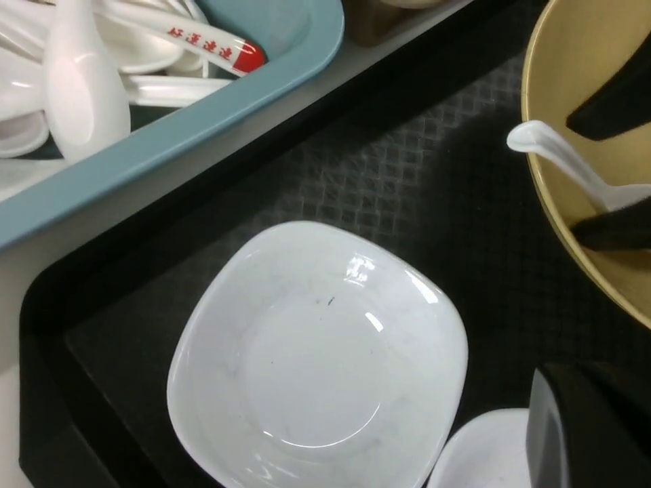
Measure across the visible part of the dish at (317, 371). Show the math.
Actual span ≈ 13.1 cm
Opposite edges: (175, 354), (466, 354)
Apparent span = 466 - 175 = 291 px
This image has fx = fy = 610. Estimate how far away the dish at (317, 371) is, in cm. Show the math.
Depth = focal length × actual span / apparent span = 610 × 13.1 / 291 = 27.5 cm
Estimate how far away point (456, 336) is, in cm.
28.6
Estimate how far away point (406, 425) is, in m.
0.284
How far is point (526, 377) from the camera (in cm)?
31.7
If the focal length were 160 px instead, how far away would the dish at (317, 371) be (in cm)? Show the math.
Depth = focal length × actual span / apparent span = 160 × 13.1 / 291 = 7.2 cm
